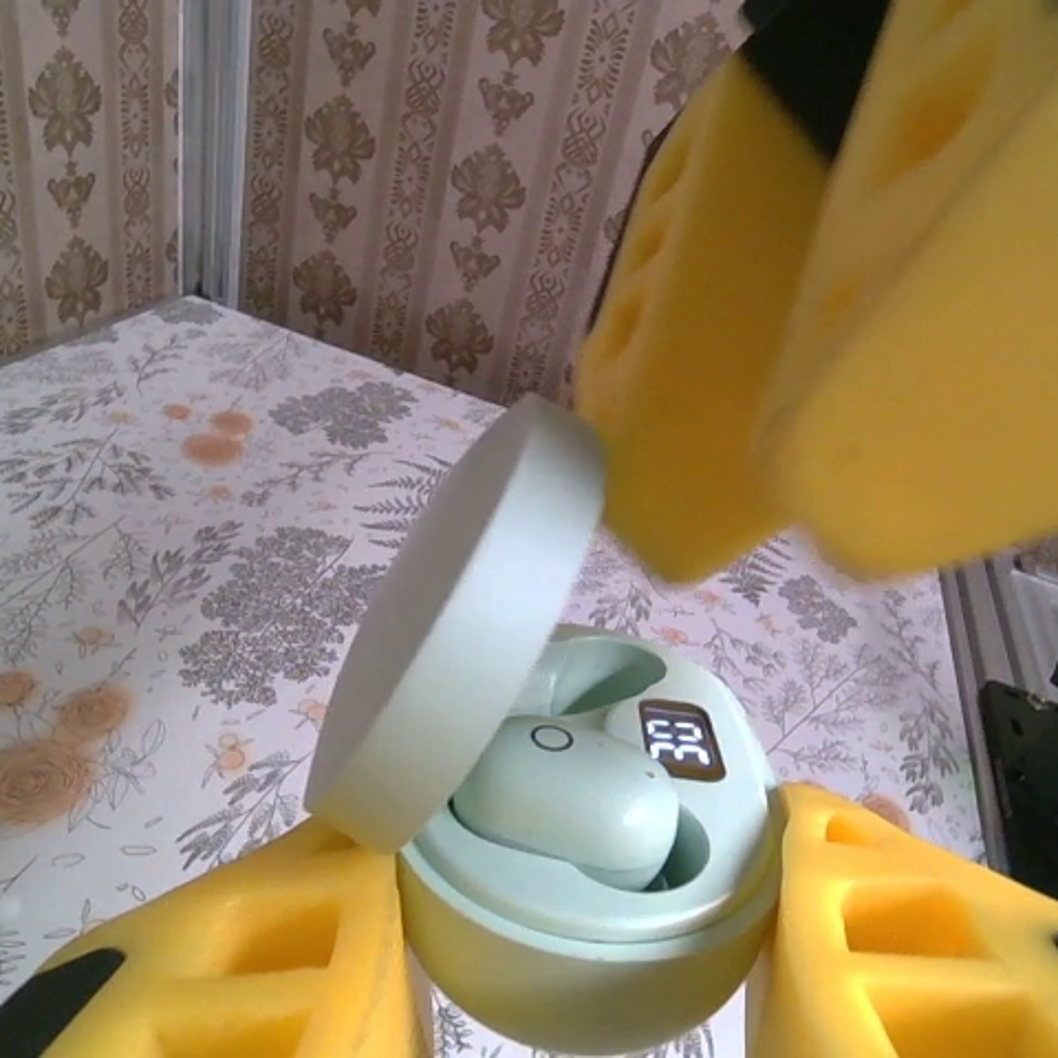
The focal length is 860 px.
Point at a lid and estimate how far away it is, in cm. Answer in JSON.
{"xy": [470, 596], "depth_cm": 6.2}
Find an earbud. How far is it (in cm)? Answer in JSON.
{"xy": [565, 792], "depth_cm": 7.5}
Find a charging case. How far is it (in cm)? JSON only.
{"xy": [574, 964], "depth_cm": 6.8}
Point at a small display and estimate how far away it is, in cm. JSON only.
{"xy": [682, 743], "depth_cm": 9.1}
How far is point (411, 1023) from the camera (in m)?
0.069
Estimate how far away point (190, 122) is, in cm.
74.5
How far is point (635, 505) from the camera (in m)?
0.091
